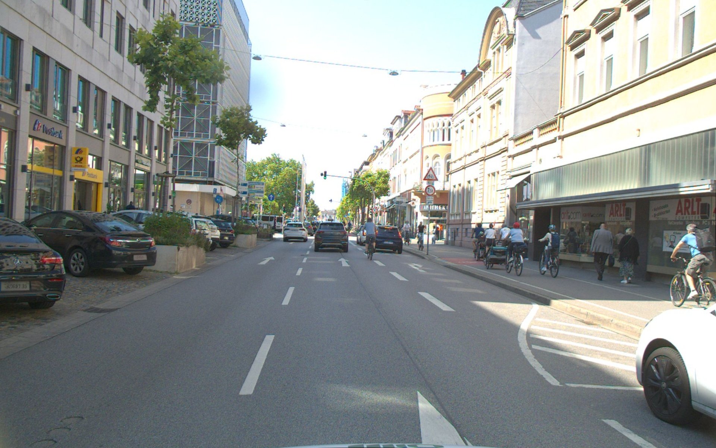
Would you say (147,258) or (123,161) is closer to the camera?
(147,258)

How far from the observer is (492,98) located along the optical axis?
128 ft

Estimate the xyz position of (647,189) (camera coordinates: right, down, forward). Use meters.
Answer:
(8.33, -0.85, 17.65)

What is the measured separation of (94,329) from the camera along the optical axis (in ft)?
28.3

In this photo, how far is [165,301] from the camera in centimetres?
1136

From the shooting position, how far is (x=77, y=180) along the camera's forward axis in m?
31.9

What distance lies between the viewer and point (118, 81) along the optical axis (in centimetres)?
3673

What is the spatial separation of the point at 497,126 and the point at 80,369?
3468 centimetres

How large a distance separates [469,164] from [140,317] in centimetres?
3678

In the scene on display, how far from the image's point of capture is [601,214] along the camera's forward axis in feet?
79.9

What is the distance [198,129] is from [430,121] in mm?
26234

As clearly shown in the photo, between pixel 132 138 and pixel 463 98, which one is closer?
pixel 132 138

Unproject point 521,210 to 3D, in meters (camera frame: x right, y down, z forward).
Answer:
(9.04, -0.58, 34.59)

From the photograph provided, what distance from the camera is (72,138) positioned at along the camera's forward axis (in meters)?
30.6

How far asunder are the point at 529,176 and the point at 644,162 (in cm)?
1504

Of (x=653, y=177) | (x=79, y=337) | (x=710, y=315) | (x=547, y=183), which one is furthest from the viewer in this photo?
(x=547, y=183)

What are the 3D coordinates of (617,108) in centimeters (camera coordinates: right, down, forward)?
(935, -391, 2217)

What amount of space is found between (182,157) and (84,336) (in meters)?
63.0

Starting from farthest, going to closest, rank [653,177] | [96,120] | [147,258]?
[96,120] > [653,177] > [147,258]

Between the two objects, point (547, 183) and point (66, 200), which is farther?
point (66, 200)

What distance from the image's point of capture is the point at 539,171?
1152 inches

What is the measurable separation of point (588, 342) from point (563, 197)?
15858mm

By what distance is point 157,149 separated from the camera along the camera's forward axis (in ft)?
148
